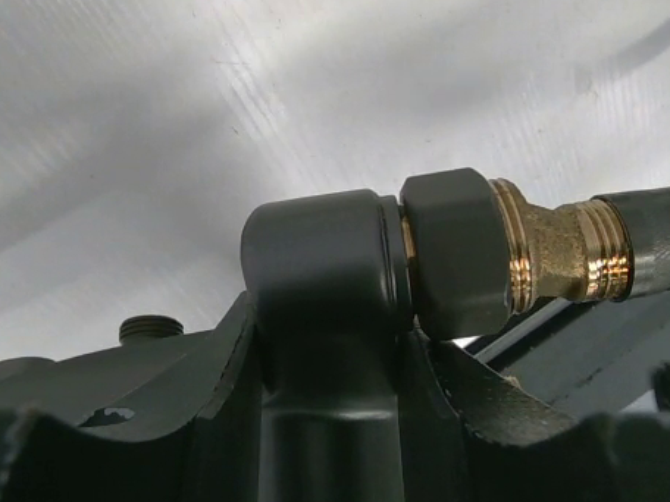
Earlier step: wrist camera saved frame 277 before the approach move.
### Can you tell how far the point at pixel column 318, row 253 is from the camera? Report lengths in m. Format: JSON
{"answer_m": 0.115}

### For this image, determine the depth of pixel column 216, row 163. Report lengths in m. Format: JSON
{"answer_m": 0.221}

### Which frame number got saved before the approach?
Frame 277

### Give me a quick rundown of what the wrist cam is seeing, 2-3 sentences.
Close-up of a matte black cylindrical fitting with a black hex nut on its right side, leading into a threaded brass connector and a dark sleeve. Dark gripper parts fill the bottom of the frame around the black piece. Behind it is a scuffed, shiny silver-grey surface.

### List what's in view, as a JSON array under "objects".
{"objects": ["black cylindrical fitting", "black hex nut", "threaded brass connector", "dark sleeve", "short dark threaded stub", "dark gripper parts", "scuffed silver-grey surface"]}

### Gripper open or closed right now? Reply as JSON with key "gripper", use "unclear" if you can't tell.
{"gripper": "unclear"}

